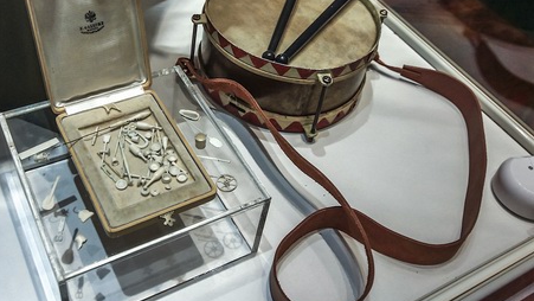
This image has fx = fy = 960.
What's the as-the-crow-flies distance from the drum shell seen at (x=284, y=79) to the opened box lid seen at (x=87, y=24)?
about 8.4 inches

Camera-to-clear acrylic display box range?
about 35.0 inches

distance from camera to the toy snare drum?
about 39.4 inches

